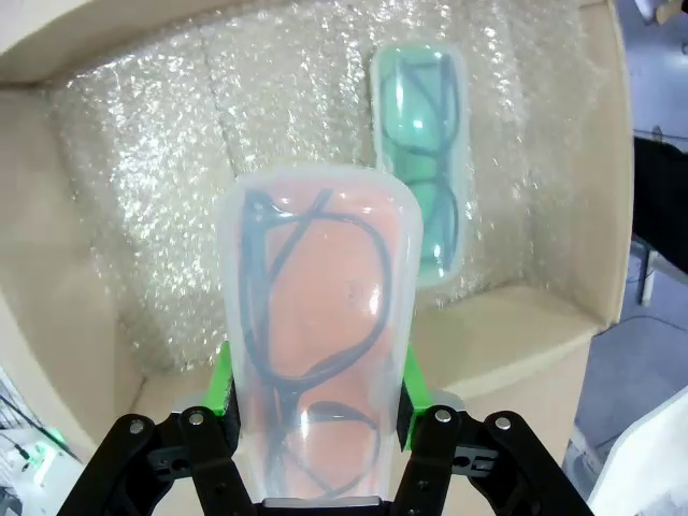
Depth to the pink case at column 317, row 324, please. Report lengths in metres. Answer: That's 0.114 metres.
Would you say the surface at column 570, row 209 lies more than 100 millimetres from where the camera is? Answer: yep
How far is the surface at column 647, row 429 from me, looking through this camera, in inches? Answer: 20.2 inches or so.
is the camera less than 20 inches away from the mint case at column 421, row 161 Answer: yep
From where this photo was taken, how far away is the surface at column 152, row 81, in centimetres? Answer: Close to 21.5 centimetres.
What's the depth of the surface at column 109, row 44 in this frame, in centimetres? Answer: The depth is 18.1 centimetres.
